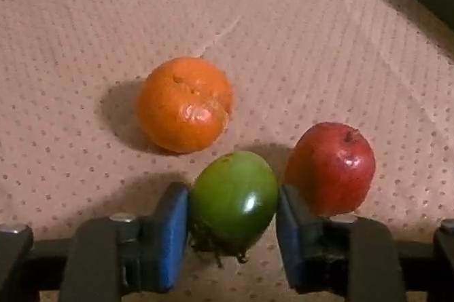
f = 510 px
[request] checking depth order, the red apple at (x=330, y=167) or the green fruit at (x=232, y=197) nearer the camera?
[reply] green fruit
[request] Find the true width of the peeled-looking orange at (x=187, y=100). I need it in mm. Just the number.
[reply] 37
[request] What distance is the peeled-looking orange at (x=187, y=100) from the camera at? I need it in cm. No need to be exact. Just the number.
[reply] 19
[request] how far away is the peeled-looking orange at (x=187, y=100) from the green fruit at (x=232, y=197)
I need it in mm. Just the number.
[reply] 56
